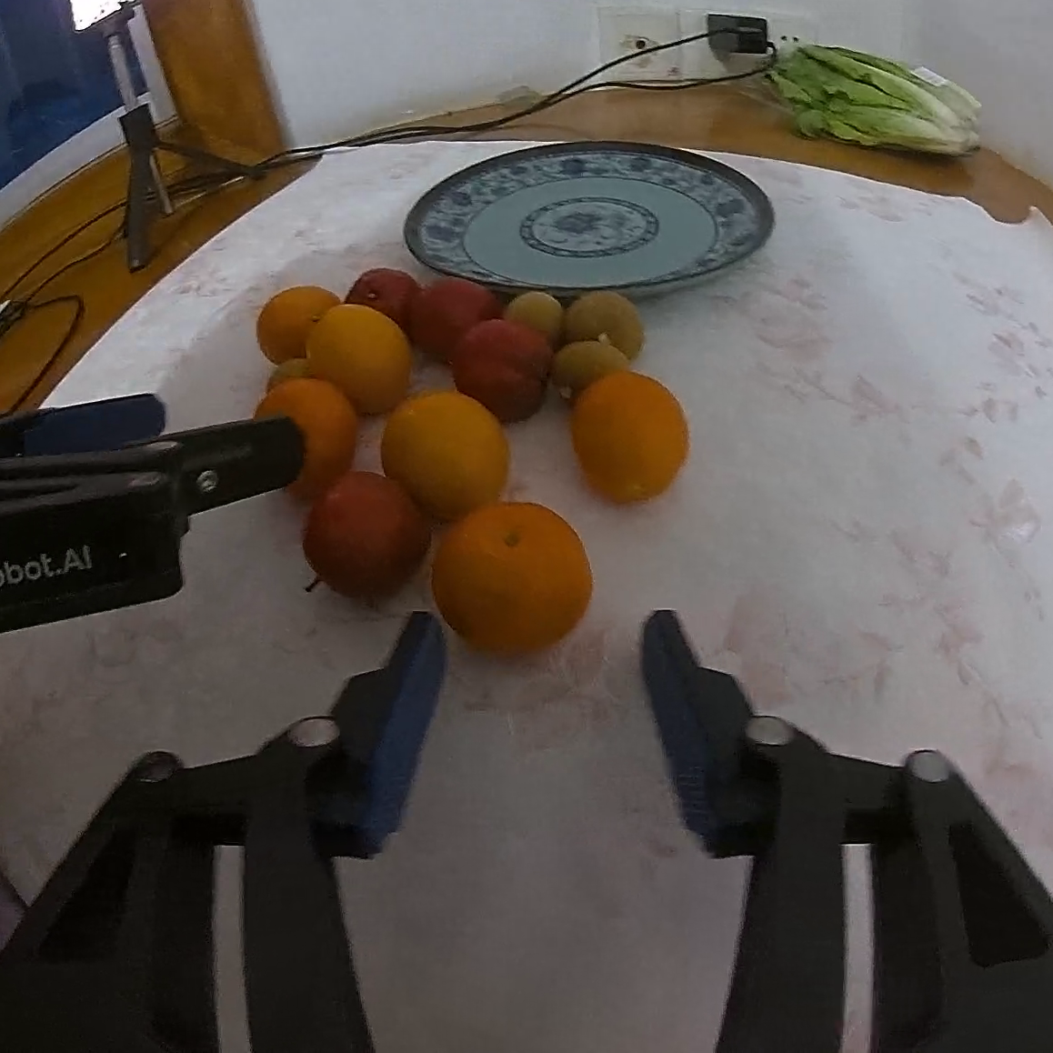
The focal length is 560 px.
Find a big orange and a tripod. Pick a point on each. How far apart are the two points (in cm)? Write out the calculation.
Big orange: pixel (511, 578), depth ~ 11.6 cm
Tripod: pixel (130, 143), depth ~ 32.8 cm
Gap across the image ~ 48.5 cm
Depth gap = 32.8 - 11.6 = 21.2 cm
Distance = sqrt(gap across the image**2 + depth gap**2) = sqrt(48.5**2 + 21.2**2) = 52.9 cm
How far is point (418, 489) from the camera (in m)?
0.144
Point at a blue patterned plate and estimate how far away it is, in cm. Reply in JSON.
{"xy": [452, 221], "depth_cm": 26.6}
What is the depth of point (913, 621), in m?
0.125
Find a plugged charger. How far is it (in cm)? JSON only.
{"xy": [736, 35], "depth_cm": 39.4}
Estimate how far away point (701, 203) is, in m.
0.259
